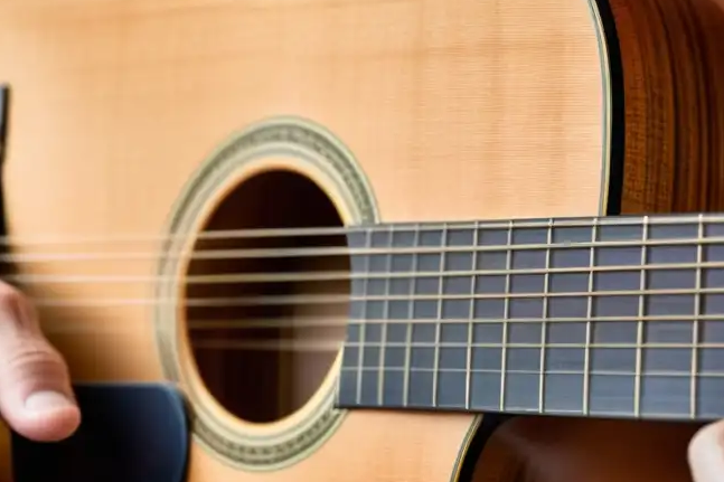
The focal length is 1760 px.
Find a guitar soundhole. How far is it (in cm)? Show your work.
Location: (268, 296)
Endpoints: (254, 423), (282, 170)
Span in the image = sqrt((282 - 254)**2 + (423 - 170)**2) = 255 px
Real span ~ 10.5 cm
Distance from the camera = focal length * real span / span in the image = 1760 * 10.5 / 255 = 72.5 cm
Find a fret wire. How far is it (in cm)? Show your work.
Location: (695, 322)
Endpoints: (693, 416), (702, 217)
Span in the image = sqrt((702 - 693)**2 + (416 - 217)**2) = 199 px
Real span ~ 6.2 cm
Distance from the camera = focal length * real span / span in the image = 1760 * 6.2 / 199 = 54.8 cm
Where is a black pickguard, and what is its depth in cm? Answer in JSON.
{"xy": [106, 473], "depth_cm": 69.7}
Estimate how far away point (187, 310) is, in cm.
70.5
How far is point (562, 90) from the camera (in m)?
0.60
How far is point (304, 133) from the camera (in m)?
0.67
